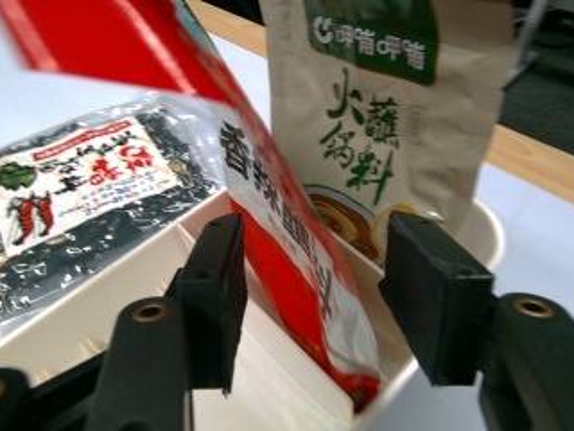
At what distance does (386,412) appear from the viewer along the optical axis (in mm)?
211

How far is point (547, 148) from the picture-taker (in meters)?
0.34

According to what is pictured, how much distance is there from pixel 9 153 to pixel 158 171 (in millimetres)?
125

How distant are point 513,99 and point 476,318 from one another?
1.60m

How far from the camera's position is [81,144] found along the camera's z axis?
0.31 meters

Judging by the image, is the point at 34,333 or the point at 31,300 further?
the point at 31,300

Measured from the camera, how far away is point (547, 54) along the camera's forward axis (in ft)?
5.12

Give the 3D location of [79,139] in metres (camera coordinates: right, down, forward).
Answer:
(-0.168, -0.062, 0.314)

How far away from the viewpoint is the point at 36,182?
28.1cm

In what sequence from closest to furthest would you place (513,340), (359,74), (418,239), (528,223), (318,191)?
(513,340)
(418,239)
(359,74)
(318,191)
(528,223)

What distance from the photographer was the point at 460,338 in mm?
74

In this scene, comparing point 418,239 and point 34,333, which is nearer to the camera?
point 418,239

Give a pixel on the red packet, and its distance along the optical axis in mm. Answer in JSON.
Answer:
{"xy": [280, 216], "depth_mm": 166}

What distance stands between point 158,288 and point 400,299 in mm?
174

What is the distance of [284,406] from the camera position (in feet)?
0.66

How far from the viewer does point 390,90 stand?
163 millimetres

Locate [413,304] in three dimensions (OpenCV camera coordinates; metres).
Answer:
(0.028, 0.019, 0.085)

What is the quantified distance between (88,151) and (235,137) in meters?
0.18
